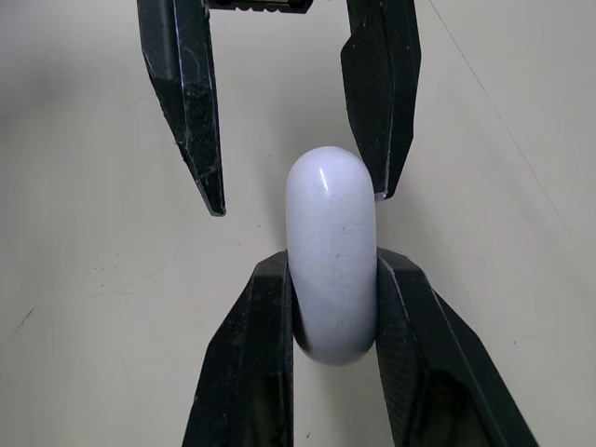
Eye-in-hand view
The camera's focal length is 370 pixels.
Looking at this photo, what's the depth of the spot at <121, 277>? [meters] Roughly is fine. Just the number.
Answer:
0.21
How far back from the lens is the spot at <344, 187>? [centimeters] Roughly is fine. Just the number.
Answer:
8
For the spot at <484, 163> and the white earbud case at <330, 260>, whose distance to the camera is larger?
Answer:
spot at <484, 163>
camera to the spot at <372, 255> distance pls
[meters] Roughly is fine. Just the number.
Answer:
0.08
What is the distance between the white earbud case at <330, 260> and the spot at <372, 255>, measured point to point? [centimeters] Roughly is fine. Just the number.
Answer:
1
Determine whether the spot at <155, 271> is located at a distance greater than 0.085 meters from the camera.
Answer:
Yes.
